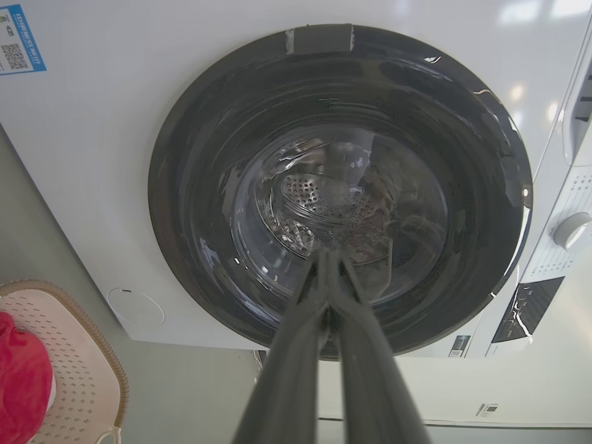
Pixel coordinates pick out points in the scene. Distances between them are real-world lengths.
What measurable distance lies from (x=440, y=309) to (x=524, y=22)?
1.143 ft

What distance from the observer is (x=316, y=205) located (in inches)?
16.36

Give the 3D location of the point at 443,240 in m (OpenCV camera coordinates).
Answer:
(0.192, 0.025, 0.377)

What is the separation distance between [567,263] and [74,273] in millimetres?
753

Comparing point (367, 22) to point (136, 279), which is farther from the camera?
point (136, 279)

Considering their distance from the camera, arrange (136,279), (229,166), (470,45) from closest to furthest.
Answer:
(470,45), (229,166), (136,279)

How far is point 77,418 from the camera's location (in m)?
0.450

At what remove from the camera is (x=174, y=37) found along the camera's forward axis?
299mm

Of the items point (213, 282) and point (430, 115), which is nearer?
point (430, 115)

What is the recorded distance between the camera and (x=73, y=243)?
0.506 metres

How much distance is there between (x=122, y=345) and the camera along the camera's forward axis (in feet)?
2.120

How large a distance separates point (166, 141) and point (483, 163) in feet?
1.102

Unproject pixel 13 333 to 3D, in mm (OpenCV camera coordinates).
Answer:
(-331, 131, 376)

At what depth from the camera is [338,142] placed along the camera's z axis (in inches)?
13.61

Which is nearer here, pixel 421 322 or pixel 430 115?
pixel 430 115

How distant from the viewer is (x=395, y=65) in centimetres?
25.3

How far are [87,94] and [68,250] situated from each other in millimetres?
295

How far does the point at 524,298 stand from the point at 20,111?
71.0 cm

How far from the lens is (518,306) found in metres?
0.417

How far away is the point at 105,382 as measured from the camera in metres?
0.445

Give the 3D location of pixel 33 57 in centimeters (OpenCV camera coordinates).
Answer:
(-28.5, -17.9, 33.7)

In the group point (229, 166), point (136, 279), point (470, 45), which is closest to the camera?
point (470, 45)

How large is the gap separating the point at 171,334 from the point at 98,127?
414mm
